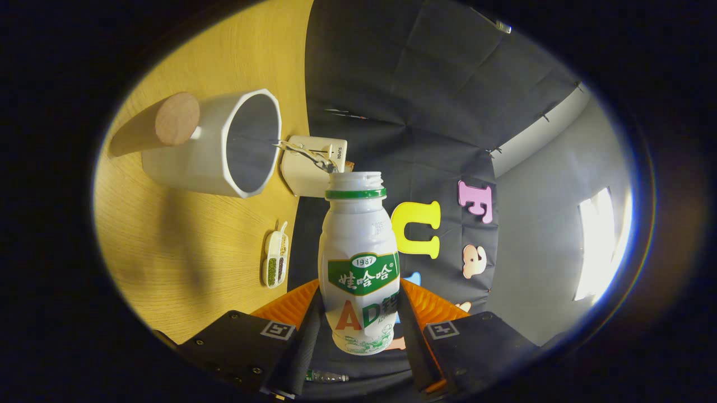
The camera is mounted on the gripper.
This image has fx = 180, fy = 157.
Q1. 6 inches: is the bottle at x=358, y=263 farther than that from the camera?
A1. no

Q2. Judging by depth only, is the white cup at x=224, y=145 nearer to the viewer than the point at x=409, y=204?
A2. yes

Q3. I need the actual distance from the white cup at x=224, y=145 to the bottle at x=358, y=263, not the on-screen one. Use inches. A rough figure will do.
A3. 5 inches

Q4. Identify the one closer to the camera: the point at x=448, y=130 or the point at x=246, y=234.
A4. the point at x=246, y=234

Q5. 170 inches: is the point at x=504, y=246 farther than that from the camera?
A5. no

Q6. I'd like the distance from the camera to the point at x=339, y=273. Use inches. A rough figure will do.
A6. 4 inches

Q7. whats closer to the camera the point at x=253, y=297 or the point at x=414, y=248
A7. the point at x=253, y=297

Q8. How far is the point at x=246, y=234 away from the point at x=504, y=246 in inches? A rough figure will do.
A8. 119 inches

